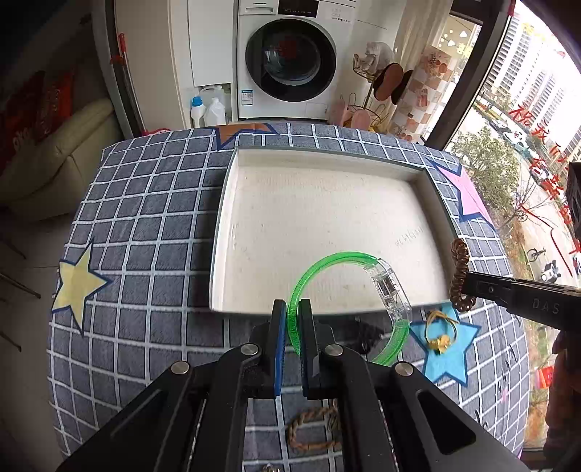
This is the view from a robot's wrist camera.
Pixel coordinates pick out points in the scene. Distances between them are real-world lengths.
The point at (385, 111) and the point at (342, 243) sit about 139.2 centimetres from each other.
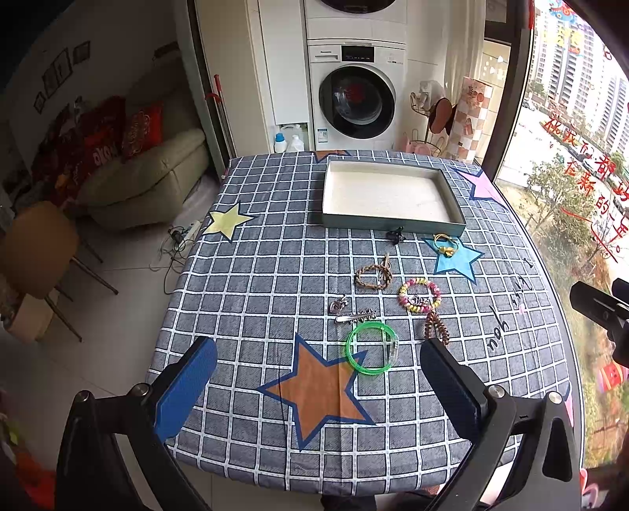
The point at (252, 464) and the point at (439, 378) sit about 29.3 centimetres from each other.
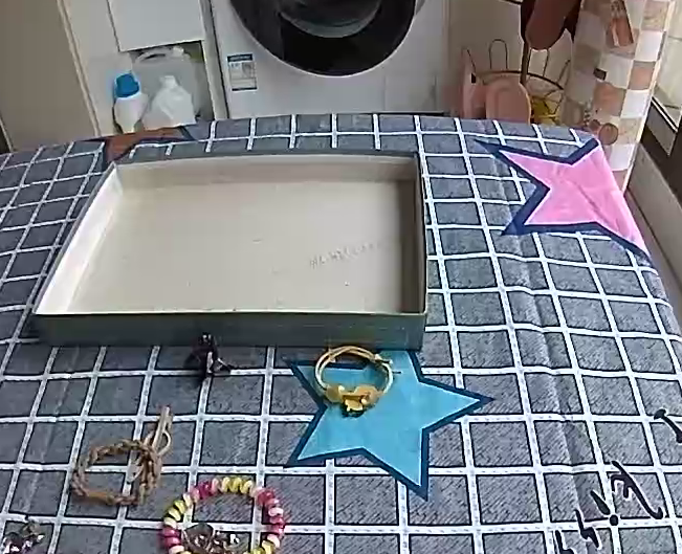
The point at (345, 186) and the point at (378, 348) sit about 19.9 centimetres from each other.
